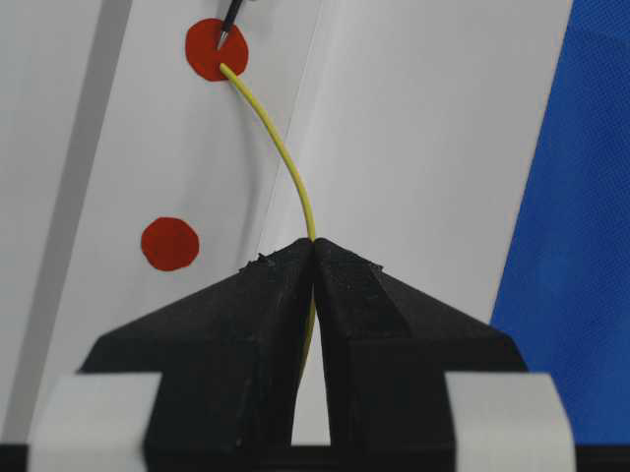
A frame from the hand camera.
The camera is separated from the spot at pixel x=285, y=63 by 18.9 centimetres.
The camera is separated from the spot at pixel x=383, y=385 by 7.0 centimetres.
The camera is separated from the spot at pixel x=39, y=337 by 20.9 centimetres.
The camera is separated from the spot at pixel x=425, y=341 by 7.7 centimetres.
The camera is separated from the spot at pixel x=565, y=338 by 23.2 centimetres.
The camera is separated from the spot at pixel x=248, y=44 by 18.8 centimetres.
